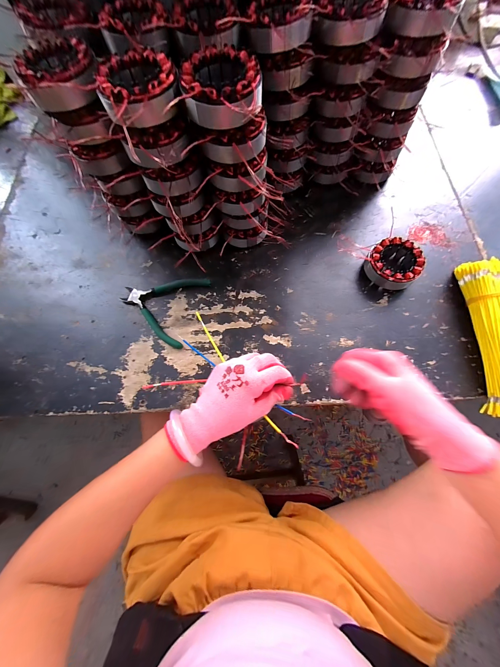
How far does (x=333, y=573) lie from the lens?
0.297 m

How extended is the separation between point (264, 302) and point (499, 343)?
34.5 centimetres

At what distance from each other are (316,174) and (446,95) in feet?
1.392

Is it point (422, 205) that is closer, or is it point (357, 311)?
point (357, 311)

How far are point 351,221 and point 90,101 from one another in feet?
1.439

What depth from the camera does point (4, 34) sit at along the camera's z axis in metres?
0.420

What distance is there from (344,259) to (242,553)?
476mm

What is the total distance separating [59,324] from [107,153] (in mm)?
271

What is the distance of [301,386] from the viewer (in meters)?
0.347

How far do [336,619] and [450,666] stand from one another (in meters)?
0.820

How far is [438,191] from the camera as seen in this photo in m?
0.465

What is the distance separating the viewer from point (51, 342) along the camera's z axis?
37.4 cm

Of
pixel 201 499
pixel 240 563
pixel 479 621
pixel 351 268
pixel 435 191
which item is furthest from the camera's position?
pixel 479 621

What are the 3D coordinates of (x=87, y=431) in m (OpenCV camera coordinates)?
(-0.625, 0.379, 0.883)

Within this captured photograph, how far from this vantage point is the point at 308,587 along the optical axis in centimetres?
28.6

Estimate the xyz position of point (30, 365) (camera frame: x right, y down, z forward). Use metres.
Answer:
(-0.346, 0.051, 0.361)

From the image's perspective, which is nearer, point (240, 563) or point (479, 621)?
point (240, 563)

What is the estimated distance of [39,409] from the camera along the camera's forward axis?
0.345m

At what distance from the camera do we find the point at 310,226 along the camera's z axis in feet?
1.492

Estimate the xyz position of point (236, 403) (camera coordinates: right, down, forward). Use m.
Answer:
(-0.015, 0.078, 0.254)

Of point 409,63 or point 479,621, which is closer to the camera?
point 409,63

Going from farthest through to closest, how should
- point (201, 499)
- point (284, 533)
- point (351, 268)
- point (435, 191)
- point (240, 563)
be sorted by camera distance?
1. point (435, 191)
2. point (351, 268)
3. point (201, 499)
4. point (284, 533)
5. point (240, 563)

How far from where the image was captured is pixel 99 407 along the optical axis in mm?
340
